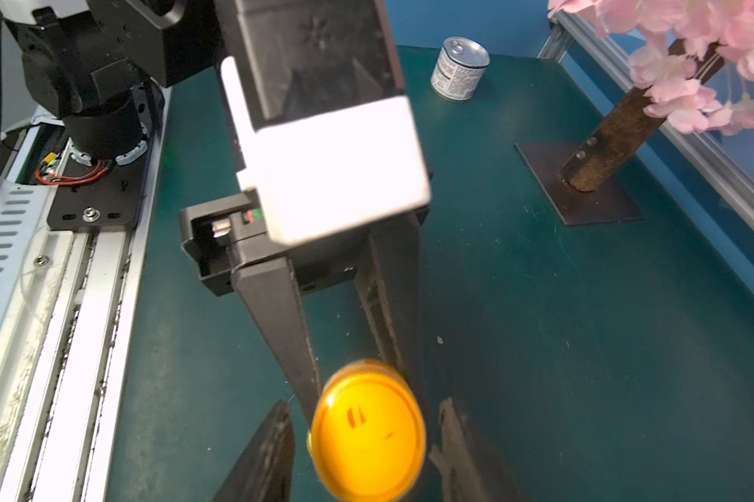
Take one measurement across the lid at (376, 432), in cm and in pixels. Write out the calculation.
Physical size ≈ 3.3 cm
Opposite edges: (311, 455), (422, 416)
Apparent size = √((422 − 311)² + (455 − 416)²) = 118 px
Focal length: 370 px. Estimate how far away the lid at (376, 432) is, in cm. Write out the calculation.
Depth = focal length × physical size / apparent size = 370 × 3.3 / 118 = 10.3 cm
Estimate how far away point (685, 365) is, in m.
0.40
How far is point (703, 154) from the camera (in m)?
0.52
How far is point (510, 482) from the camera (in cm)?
6.8
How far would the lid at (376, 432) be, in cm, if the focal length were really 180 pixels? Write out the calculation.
Depth = focal length × physical size / apparent size = 180 × 3.3 / 118 = 5.0 cm
